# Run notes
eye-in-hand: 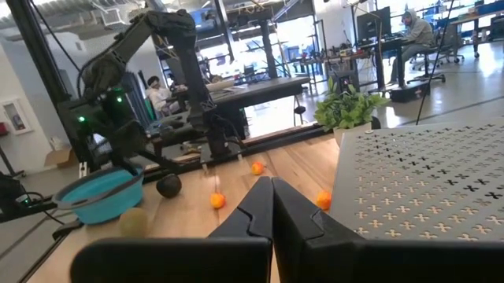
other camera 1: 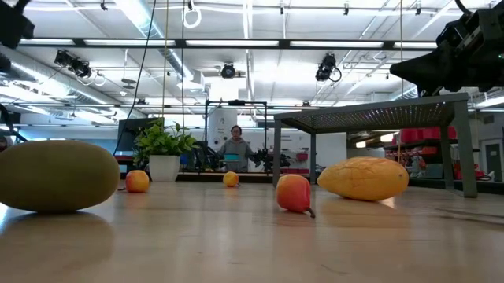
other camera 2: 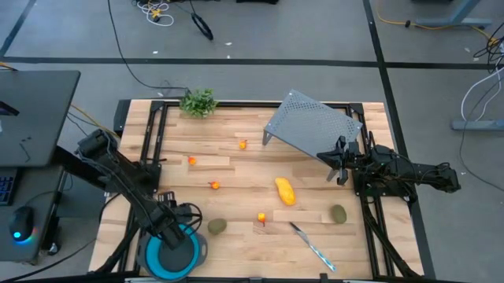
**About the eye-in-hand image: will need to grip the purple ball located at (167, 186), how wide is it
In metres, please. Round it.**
Roughly 0.05 metres

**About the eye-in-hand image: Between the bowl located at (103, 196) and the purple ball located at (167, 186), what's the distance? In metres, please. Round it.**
Roughly 0.13 metres

